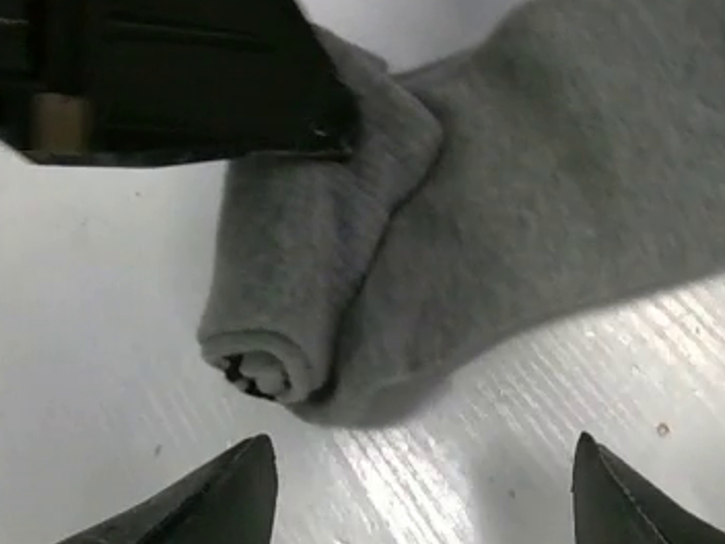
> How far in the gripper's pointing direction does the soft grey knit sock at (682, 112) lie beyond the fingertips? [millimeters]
89 millimeters
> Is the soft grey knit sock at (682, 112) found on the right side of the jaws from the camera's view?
yes
